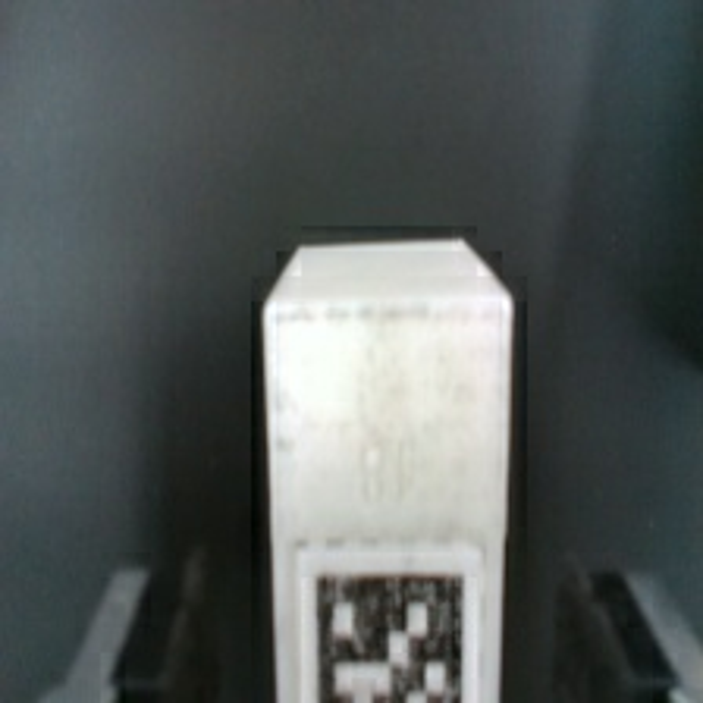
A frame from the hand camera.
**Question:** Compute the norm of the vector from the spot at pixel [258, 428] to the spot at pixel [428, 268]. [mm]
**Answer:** 40 mm.

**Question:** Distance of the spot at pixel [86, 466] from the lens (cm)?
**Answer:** 9.5 cm.

